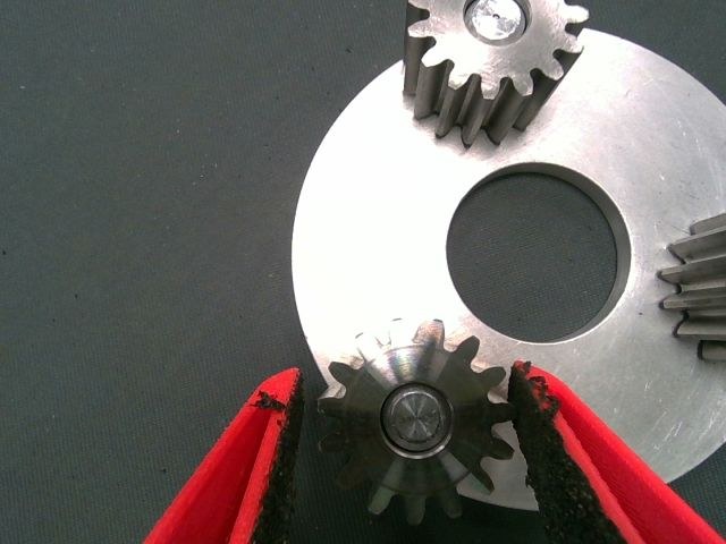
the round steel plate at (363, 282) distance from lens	122 millimetres
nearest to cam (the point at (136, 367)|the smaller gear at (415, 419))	The smaller gear at (415, 419)
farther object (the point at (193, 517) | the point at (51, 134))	The point at (51, 134)
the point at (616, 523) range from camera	60 millimetres
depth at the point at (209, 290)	126 millimetres
